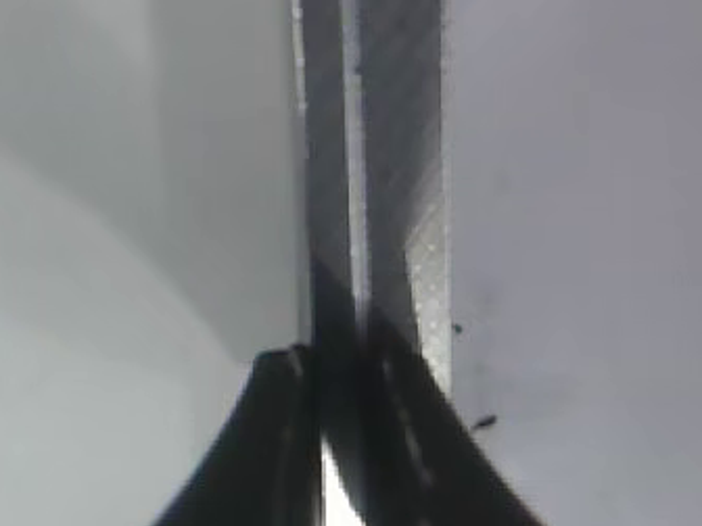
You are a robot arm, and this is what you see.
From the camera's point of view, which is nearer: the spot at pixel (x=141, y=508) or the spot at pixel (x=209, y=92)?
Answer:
The spot at pixel (x=209, y=92)
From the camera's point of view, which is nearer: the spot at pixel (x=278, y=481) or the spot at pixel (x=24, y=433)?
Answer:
The spot at pixel (x=278, y=481)
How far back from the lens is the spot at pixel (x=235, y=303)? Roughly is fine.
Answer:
5in
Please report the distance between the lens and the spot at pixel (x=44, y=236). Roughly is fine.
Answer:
5in
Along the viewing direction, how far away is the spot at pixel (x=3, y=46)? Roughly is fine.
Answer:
5in
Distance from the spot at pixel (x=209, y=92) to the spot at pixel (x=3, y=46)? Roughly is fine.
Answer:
1in
